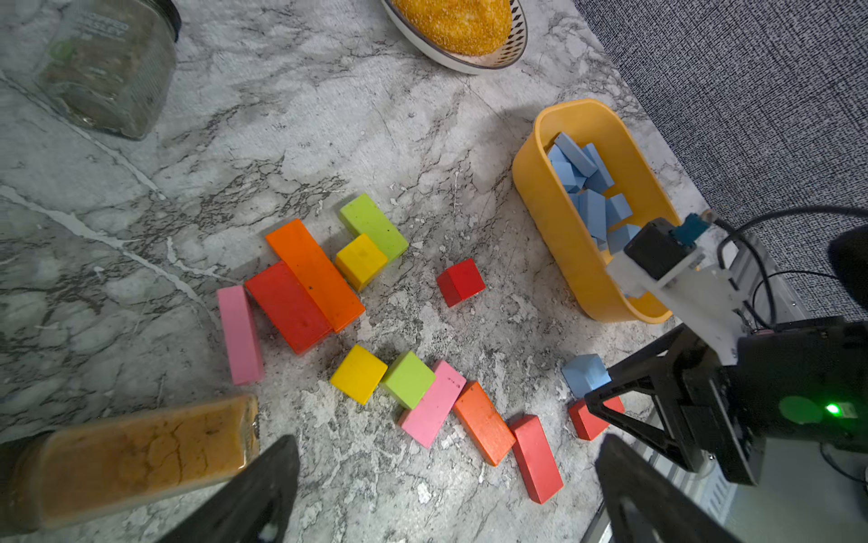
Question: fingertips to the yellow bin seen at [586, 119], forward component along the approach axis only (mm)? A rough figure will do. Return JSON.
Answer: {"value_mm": 353}

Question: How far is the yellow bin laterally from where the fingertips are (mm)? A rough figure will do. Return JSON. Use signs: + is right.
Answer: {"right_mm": 177}

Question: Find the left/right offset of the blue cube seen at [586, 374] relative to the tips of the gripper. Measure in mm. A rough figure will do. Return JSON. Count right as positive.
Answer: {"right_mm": 137}

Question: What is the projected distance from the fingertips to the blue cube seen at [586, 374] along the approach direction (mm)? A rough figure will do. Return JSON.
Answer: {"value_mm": 157}

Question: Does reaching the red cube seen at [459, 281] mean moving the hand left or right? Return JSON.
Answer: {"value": "right"}

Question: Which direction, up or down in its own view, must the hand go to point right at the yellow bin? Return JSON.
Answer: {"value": "up"}

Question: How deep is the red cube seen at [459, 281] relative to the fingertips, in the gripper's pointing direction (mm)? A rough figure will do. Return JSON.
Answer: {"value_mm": 171}

